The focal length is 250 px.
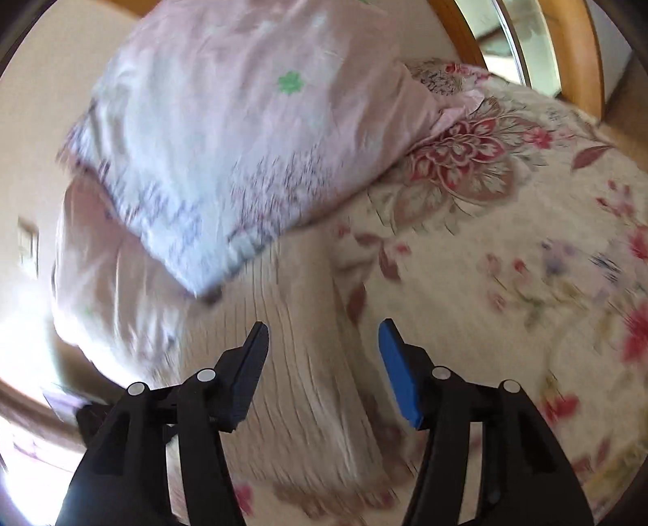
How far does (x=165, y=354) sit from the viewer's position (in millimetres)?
409

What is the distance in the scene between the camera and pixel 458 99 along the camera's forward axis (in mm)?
196

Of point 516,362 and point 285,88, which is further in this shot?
point 285,88

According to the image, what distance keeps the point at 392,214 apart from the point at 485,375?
15.1 centimetres

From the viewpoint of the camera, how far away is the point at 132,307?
328 millimetres

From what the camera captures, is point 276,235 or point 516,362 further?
point 276,235

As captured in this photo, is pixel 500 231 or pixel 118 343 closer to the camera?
pixel 500 231

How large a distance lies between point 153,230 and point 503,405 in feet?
1.15

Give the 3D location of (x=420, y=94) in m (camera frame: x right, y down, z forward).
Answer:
(0.095, -0.166, 0.194)

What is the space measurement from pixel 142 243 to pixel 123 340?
0.22 meters

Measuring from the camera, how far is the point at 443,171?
0.632 ft

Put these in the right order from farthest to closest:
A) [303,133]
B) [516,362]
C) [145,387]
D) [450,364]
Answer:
1. [303,133]
2. [450,364]
3. [516,362]
4. [145,387]

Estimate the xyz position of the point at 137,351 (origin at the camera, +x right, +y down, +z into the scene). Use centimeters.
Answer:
(-37.0, 17.7, 37.5)

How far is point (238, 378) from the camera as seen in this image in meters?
0.08

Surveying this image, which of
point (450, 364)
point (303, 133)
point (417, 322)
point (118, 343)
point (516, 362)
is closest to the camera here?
point (516, 362)

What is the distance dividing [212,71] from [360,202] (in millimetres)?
194

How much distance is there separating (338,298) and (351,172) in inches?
4.42

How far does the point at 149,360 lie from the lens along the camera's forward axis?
0.41 m

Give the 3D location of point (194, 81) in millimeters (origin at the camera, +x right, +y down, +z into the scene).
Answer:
(-119, -167, 163)

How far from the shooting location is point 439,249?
0.17 m

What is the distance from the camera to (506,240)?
0.14 meters

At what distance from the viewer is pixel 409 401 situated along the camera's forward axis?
0.241 ft

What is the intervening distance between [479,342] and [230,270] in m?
0.27
